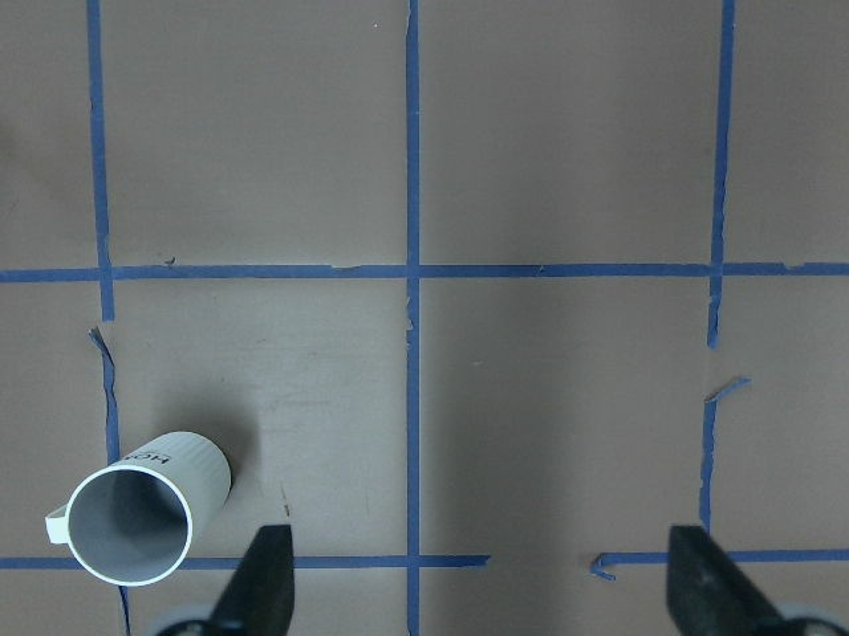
range to the cup	45.4 cm
L/R offset to the cup	Left by 23.4 cm
